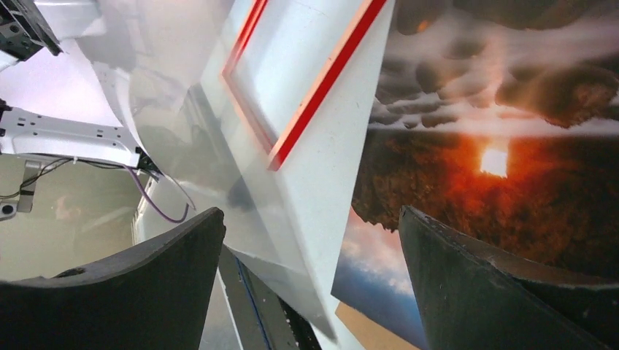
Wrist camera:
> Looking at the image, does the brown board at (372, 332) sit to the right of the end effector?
Yes.
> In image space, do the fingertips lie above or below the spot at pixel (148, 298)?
Above.
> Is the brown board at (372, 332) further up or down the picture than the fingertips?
Down.
